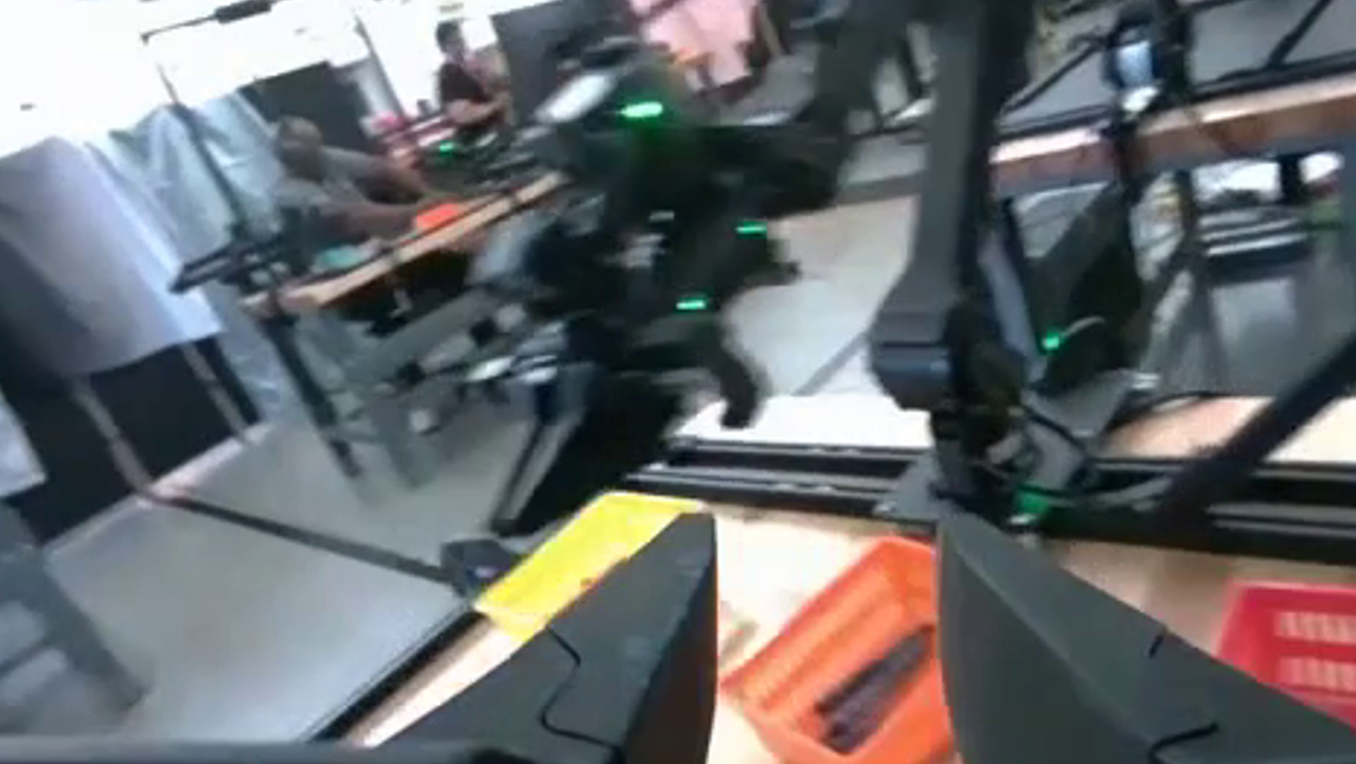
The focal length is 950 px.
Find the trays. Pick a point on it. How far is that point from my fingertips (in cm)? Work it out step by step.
Where the fingertips would meet: at (837, 563), depth: about 11.0 cm
Trays: at (815, 654), depth: about 55.1 cm
Forward = object depth - fingertip depth = 55.1 - 11.0 = 44.1 cm
Right of the fingertips: about 2.8 cm
Down from the fingertips: about 13.1 cm
Total distance = sqrt(forward^2 + right^2 + down^2) = sqrt(44.1^2 + 2.8^2 + 13.1^2) = 46.1 cm
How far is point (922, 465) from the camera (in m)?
0.725
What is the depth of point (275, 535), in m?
3.691
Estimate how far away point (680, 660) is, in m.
0.073
